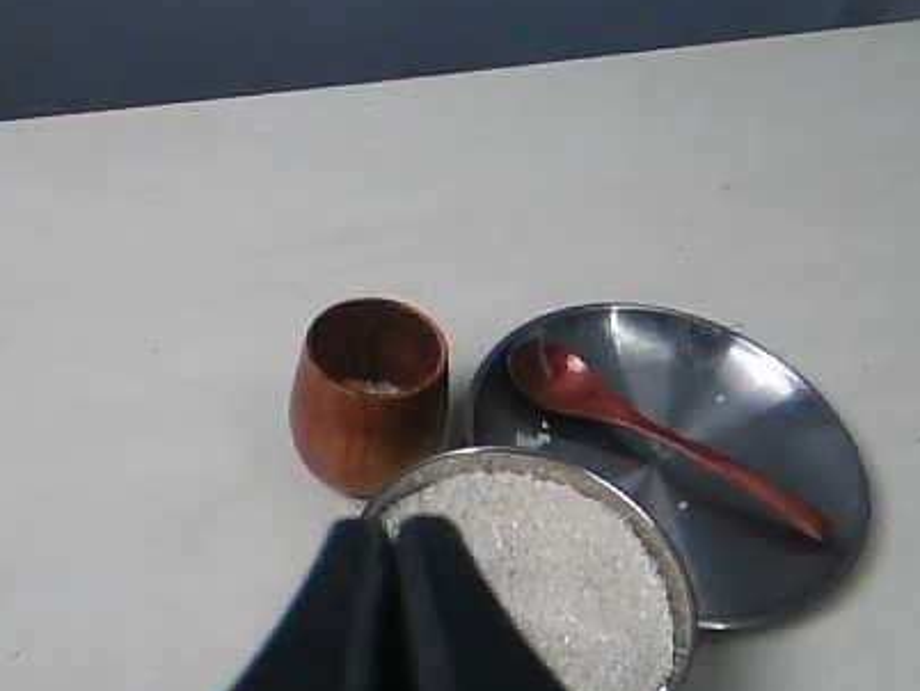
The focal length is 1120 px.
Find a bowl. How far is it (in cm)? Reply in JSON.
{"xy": [673, 591], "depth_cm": 45.4}
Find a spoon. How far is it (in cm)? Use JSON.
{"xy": [749, 483], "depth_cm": 56.1}
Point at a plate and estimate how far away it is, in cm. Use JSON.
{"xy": [795, 538], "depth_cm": 54.8}
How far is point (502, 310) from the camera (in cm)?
65.7
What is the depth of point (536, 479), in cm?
49.4
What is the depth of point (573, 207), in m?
0.740
